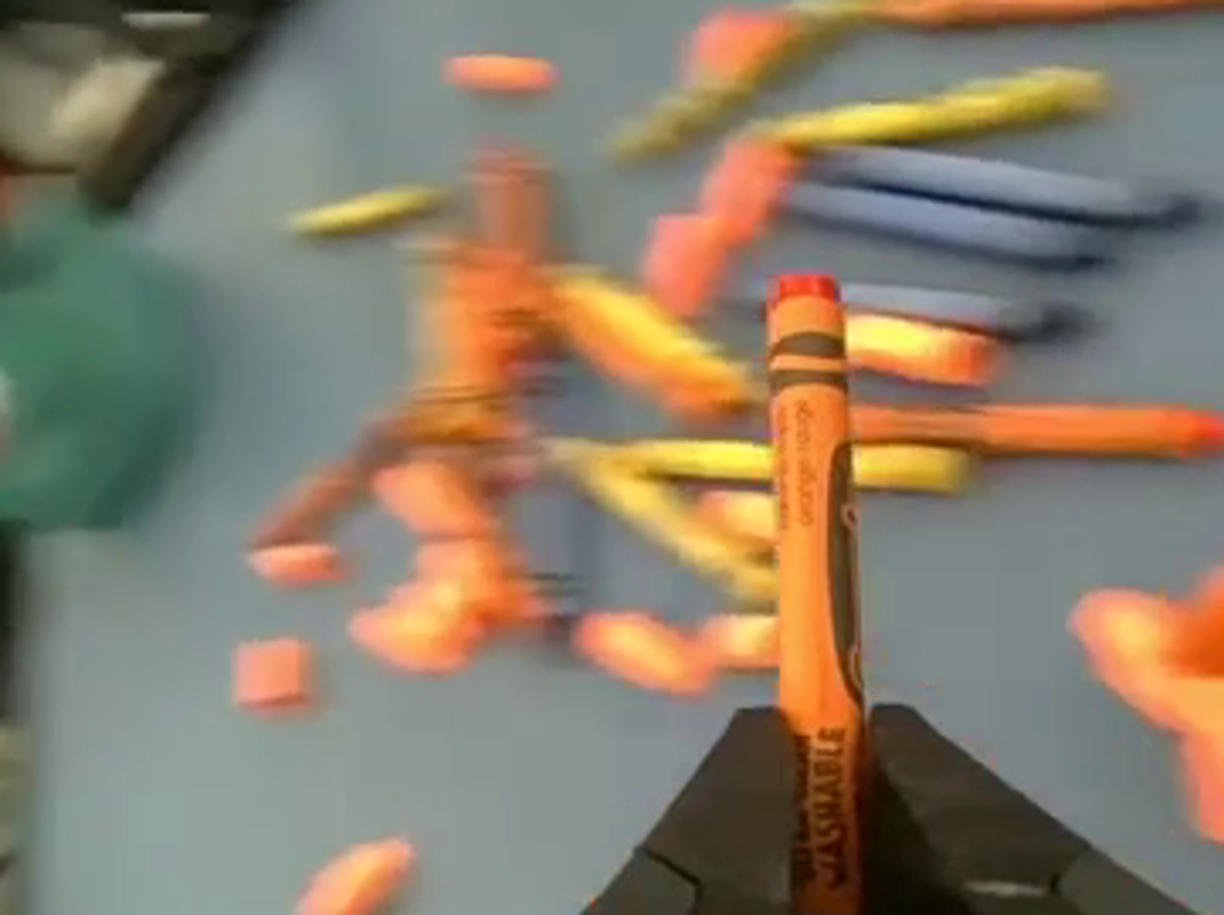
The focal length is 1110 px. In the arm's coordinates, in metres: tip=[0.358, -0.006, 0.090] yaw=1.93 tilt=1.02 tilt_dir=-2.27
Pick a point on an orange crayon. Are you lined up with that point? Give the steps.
Orange crayon: pixel (815, 655)
Spot straight below the gripper: (1147, 906)
Gap right in the image: about 0.007 m, after correcting for the viewing angle (in raw pixels, the point is left of the landing spot)
Gap up in the image: about 0.007 m
Image right, in the arm's axes = (cos(yaw), sin(yaw)) = (cos(1.93), sin(1.93)) = (-0.352, 0.936)
Image up, in the arm's axes = (-sin(yaw), cos(yaw)) = (-0.936, -0.352)
Move = gap right * image right + gap up * image up = 0.007 * (-0.352, 0.936) + 0.007 * (-0.936, -0.352) = (-0.009, 0.004) m
Goal = tip + move = (0.358, -0.006) + (-0.009, 0.004) = (0.349, -0.002) m
Length of the move = sqrt((-0.009)^2 + 0.004^2) = 0.010 m
Lined up (within 0.02 m)? 0.010 < 0.02, so yes
